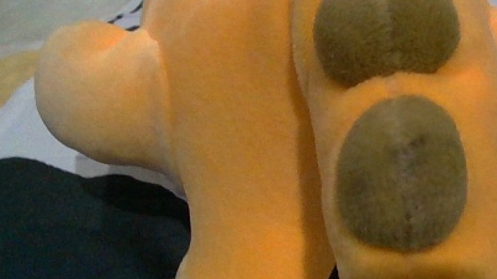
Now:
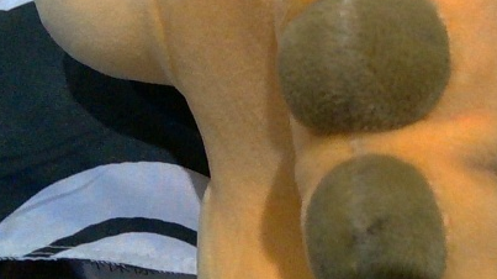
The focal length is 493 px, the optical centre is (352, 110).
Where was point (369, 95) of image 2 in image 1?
moved
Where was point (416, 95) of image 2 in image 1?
moved
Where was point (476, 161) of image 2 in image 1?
moved
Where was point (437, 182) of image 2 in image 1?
moved
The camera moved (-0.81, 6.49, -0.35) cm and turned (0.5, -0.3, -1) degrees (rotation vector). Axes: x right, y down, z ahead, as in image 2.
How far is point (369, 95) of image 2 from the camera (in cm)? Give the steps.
Match in image 1: it moved, so can't triangulate
Depth ≈ 6.0 cm
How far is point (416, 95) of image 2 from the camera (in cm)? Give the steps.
Match in image 1: it moved, so can't triangulate
Depth ≈ 6.1 cm
